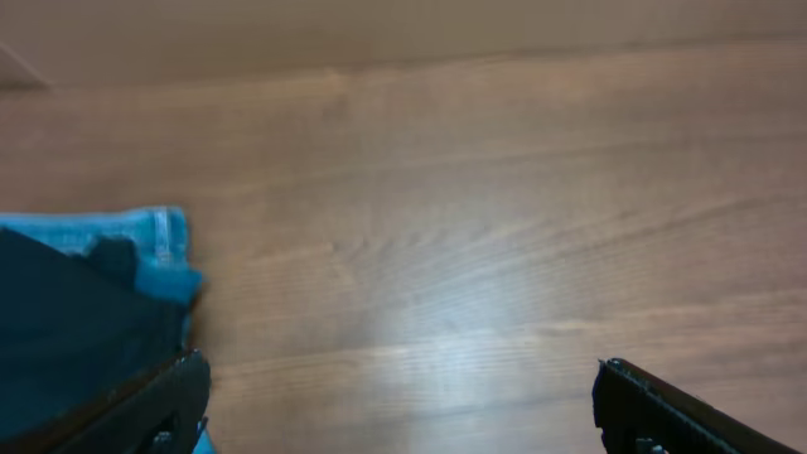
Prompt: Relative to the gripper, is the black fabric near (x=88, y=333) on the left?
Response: Yes

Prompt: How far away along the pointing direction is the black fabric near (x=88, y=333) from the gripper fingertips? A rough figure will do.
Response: 0.17 m forward.

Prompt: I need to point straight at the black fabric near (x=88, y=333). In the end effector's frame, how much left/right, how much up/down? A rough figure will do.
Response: 0.24 m left and 0.14 m down.

